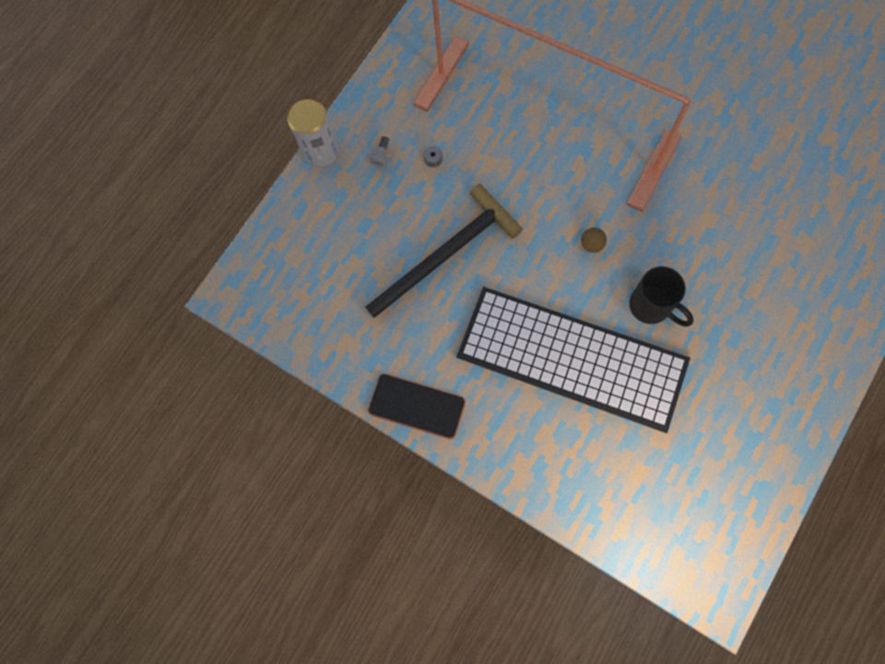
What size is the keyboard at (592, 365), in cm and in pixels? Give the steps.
True size: about 35.4 cm
Endpoints: (469, 323), (678, 395)
Apparent size = sqrt((678 - 469)^2 + (395 - 323)^2) = 221 px
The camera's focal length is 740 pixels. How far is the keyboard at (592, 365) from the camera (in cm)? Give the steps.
Depth = focal length * true size / apparent size = 740 * 35.4 / 221 = 118.5 cm
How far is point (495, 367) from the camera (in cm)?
120.4
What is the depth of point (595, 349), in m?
1.200
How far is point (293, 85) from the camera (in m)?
2.308
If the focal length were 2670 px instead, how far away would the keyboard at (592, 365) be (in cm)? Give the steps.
Depth = focal length * true size / apparent size = 2670 * 35.4 / 221 = 427.7 cm
